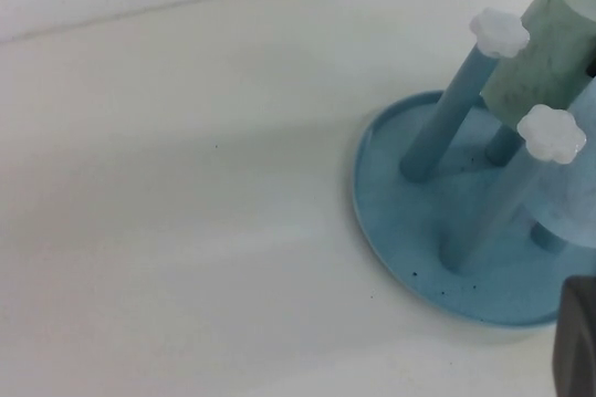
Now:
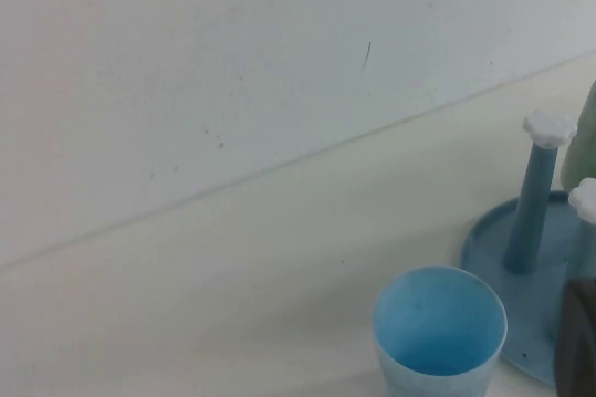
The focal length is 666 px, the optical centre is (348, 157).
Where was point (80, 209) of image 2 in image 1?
out of view
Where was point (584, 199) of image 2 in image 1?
[536, 131]
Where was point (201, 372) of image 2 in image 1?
[32, 274]
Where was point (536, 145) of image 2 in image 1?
[478, 50]
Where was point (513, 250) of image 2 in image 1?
[415, 157]
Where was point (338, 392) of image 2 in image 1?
[206, 305]
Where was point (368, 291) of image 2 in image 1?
[246, 187]
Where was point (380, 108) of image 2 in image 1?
out of view
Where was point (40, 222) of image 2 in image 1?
out of view
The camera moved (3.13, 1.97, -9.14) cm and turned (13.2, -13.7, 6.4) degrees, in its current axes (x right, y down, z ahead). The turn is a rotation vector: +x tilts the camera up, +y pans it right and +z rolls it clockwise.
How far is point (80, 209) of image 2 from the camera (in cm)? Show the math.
Same point in image 1: out of view, so can't triangulate
Depth ≈ 58.6 cm
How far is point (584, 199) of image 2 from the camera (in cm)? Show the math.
Same point in image 1: (536, 131)
Lens distortion: small
With the camera's turn undone = (536, 131) rotated by (-13.2, 13.7, -6.4) degrees = (733, 259)
Shift in x = 733 − 584 = 149 px
Pixels from centre = 733 − 348 = 385 px
Depth = (focal length × move right − pixels from centre × move ahead) ÷ shift = (666 × 3.13 − 385 × (-9.14)) ÷ 149 = (2084.58 − (-3518.9)) ÷ 149 = 5603.48 ÷ 149 = 37.6 cm
